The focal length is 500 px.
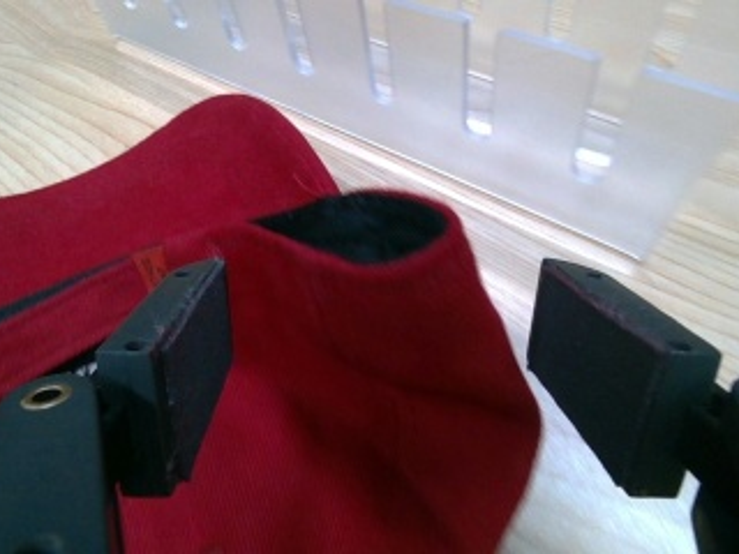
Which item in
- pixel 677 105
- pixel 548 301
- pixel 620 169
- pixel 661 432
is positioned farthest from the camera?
pixel 620 169

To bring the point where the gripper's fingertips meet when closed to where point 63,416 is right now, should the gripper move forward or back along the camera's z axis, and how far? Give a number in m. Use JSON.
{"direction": "back", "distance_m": 0.053}

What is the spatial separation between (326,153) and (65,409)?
17.5cm

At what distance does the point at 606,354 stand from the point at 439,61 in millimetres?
119

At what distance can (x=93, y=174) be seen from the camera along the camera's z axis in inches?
8.46

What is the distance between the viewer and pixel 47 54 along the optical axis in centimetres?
27.9

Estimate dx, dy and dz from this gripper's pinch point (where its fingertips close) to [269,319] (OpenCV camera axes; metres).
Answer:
(-0.034, 0.007, 0.046)

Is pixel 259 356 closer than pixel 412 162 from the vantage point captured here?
Yes

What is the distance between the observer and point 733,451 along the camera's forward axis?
0.208 feet

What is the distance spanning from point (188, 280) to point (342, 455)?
0.072 m

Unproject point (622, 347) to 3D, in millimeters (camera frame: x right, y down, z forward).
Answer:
(39, 11, 79)

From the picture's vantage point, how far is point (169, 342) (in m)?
0.070

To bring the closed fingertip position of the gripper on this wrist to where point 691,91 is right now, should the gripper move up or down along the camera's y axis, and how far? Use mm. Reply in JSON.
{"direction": "up", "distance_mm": 53}

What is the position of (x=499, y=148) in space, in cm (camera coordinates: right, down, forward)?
(4.6, -4.6, 18.1)

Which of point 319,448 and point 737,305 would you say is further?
point 737,305

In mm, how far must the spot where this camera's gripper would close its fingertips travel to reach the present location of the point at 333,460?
50

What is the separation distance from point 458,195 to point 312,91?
0.253ft

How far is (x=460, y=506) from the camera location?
4.70 inches

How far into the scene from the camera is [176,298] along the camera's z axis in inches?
3.21

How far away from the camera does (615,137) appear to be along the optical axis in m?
0.151

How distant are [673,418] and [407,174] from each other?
153 mm

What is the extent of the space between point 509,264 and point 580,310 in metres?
0.096

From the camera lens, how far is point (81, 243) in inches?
7.68

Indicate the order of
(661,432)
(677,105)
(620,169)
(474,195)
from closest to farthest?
(661,432) → (677,105) → (620,169) → (474,195)

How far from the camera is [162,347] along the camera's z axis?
2.70 inches

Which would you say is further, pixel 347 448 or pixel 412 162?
pixel 412 162

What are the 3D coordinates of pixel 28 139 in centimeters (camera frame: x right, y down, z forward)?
(-17.0, -6.9, 24.0)
